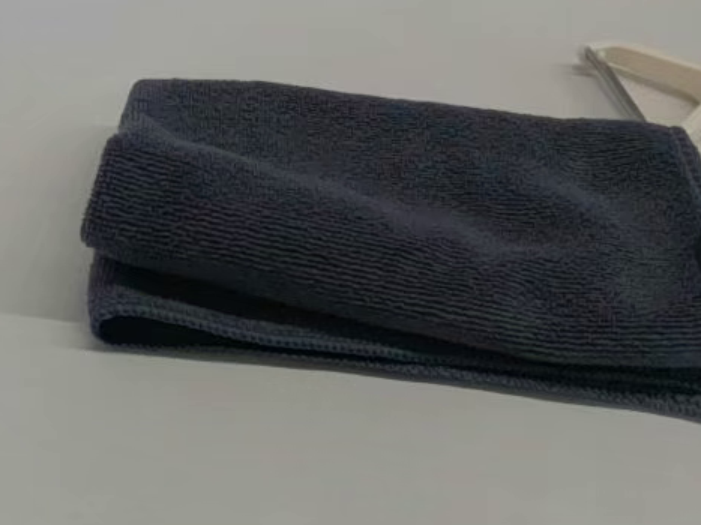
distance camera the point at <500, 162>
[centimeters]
roughly 29.3 centimeters
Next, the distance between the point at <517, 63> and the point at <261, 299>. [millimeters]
roughly 188 millimeters
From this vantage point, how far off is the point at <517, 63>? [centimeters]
roughly 39.3 centimeters
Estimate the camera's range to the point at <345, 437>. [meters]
roughly 0.232 meters
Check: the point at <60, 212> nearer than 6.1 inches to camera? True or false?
false
